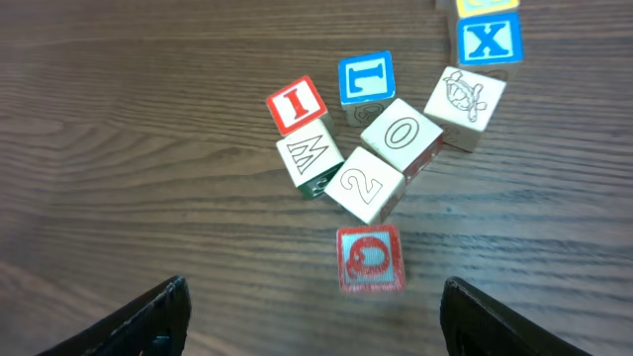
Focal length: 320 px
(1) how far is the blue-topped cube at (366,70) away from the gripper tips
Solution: 13.0 cm
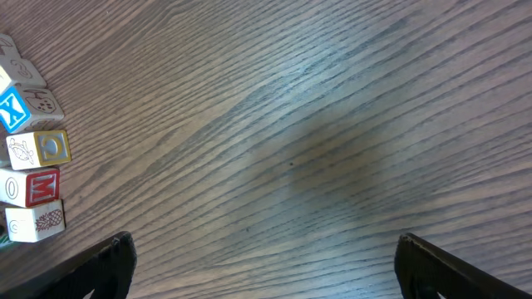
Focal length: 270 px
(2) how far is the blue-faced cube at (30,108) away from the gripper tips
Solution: 23.9 cm
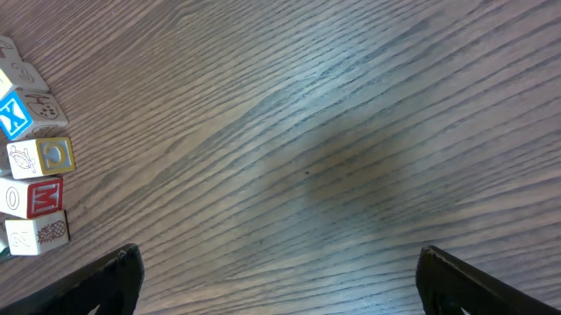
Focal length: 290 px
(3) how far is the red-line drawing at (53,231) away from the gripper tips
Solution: 25.0 cm
